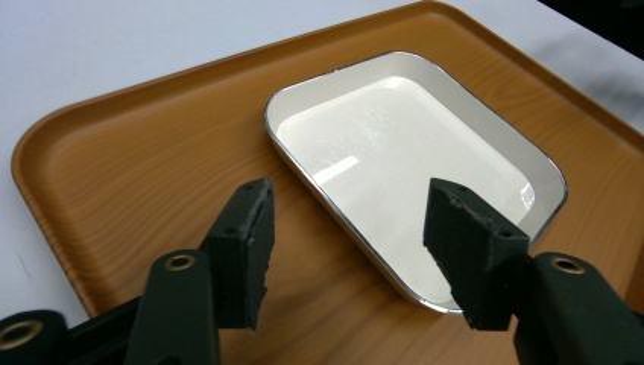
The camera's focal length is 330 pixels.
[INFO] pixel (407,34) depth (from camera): 30.8cm.
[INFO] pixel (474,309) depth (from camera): 7.7cm.
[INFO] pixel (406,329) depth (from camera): 15.2cm.
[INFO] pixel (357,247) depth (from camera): 17.0cm.
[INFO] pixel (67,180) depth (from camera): 15.5cm.
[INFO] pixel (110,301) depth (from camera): 12.9cm.
